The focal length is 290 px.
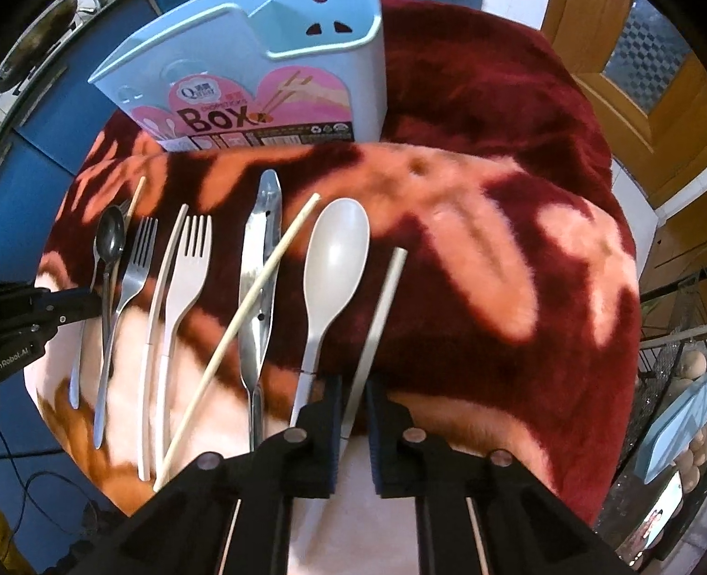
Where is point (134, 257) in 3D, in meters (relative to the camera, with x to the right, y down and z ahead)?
(-0.151, -0.024, 0.153)

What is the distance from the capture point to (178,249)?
0.474 ft

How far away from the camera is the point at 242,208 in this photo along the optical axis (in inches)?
5.89

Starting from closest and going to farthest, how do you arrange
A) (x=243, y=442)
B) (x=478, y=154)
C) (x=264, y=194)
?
1. (x=243, y=442)
2. (x=264, y=194)
3. (x=478, y=154)

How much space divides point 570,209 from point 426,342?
11.6 cm

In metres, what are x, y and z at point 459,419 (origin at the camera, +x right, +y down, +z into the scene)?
(0.047, 0.057, 0.109)

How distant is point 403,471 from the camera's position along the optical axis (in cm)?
6.5

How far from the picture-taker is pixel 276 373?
0.124 meters

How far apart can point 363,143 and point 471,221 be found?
7.7cm

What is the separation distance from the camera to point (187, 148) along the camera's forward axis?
0.179 m

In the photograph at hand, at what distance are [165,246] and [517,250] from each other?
0.662 ft

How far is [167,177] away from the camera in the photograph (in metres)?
0.169

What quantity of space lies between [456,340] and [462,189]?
7.6cm

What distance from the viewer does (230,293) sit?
5.39 inches

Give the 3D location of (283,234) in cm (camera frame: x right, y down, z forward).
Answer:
(-3.6, -2.7, 14.3)

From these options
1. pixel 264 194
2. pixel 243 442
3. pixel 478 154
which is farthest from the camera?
pixel 478 154

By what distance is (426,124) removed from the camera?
0.172m

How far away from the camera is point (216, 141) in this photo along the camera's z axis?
0.543ft

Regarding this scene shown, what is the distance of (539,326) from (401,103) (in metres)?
0.172

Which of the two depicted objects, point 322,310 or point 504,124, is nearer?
point 322,310

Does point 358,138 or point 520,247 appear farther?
point 358,138

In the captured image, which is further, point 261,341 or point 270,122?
point 270,122
